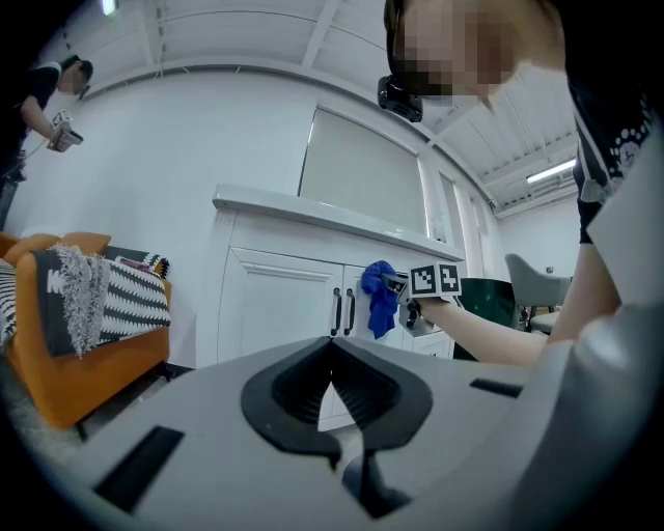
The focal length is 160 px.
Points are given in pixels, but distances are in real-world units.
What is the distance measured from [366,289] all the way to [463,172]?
343.8 centimetres

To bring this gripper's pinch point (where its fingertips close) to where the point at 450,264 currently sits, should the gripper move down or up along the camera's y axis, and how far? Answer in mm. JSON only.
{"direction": "up", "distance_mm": 48}

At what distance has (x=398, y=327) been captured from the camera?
46.5cm

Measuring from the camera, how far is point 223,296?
296 mm

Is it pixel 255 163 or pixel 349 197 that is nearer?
pixel 255 163

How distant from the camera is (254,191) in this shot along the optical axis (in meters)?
0.319

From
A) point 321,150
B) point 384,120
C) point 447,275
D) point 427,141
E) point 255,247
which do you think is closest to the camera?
point 447,275

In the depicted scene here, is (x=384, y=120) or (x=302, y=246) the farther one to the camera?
(x=384, y=120)

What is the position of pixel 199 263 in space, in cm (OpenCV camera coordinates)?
(-67.7, 1.0, 67.4)

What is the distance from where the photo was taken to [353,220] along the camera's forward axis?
40.8cm

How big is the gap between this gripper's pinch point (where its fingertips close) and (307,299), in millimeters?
271

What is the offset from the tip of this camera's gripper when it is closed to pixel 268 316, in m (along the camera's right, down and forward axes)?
(-0.148, 0.071, 0.219)

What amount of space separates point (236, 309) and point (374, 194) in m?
1.452

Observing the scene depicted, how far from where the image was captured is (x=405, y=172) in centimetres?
167.8

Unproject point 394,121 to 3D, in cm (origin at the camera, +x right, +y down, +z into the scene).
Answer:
(84.8, -185.4, 156.6)

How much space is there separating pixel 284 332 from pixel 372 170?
5.418ft

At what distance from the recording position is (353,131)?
145.1cm

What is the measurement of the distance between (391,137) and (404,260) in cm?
206.0

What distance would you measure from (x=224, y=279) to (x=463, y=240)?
9.594ft

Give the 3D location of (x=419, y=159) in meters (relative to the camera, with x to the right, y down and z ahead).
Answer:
(1.303, -1.507, 1.865)

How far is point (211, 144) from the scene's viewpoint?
0.762 m

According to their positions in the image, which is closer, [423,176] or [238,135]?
[238,135]

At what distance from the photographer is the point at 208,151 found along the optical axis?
2.464 ft

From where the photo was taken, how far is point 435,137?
1616 mm

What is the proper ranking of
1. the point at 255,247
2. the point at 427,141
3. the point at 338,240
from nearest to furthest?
the point at 255,247, the point at 338,240, the point at 427,141

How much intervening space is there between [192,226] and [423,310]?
3.487 ft

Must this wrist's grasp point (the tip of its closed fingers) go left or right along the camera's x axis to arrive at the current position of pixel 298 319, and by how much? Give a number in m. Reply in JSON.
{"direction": "left", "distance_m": 0.084}
